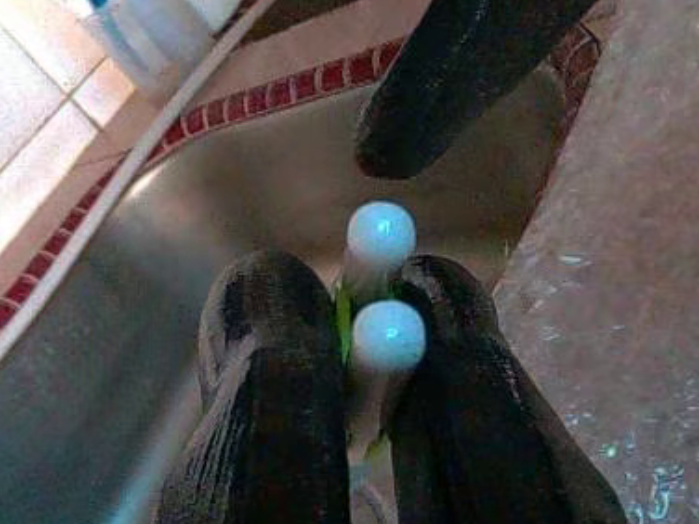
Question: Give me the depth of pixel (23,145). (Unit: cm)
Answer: Its depth is about 53.0cm.

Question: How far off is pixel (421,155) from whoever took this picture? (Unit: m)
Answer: It's roughly 0.122m from the lens.

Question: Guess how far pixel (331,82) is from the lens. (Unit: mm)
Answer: I'd estimate 414mm.

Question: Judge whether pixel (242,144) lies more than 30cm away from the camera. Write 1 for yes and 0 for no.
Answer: 1

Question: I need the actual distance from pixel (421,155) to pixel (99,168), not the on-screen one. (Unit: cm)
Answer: 44.2cm

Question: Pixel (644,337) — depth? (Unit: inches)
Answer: 6.2in, roughly.

